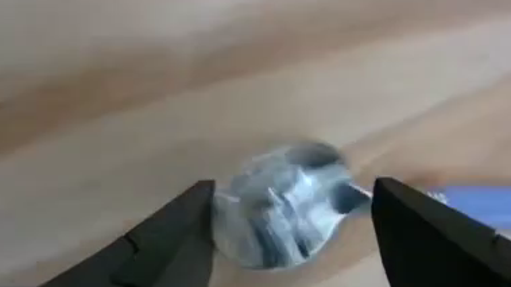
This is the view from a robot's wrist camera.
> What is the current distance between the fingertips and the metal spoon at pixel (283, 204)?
1.0 centimetres
